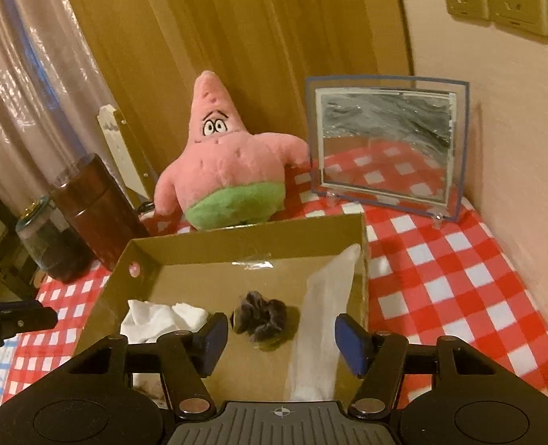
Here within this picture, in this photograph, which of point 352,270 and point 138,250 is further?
point 138,250

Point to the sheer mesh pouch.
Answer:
(324, 323)

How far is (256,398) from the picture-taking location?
0.844 ft

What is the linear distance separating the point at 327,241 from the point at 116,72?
44.1 centimetres

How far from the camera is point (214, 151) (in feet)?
1.263

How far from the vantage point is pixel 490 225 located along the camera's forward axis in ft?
1.058

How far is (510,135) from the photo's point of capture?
0.235 metres

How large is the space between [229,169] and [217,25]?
241 mm

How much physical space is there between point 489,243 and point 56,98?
5.854 feet

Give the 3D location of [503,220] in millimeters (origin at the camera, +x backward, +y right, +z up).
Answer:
(-286, 280, 9)

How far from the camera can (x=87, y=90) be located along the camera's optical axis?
117.0 centimetres

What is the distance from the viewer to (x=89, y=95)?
1189mm

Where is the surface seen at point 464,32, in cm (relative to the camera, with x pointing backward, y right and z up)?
(-24.4, 21.9, 23.2)

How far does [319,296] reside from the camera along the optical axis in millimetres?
270

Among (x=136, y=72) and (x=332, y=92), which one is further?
(x=136, y=72)

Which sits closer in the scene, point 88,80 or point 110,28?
point 110,28

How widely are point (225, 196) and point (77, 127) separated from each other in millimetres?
1405

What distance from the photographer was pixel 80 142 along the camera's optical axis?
1.334 m
